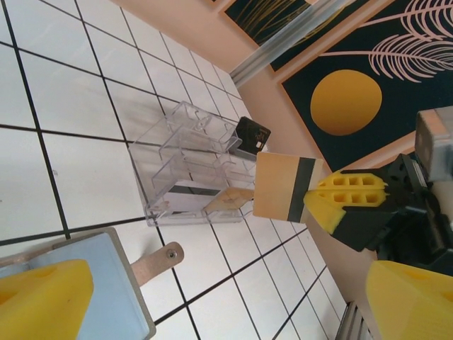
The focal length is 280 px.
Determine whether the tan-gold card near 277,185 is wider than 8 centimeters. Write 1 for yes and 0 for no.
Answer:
0
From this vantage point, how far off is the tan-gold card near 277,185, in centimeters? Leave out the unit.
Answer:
25.2
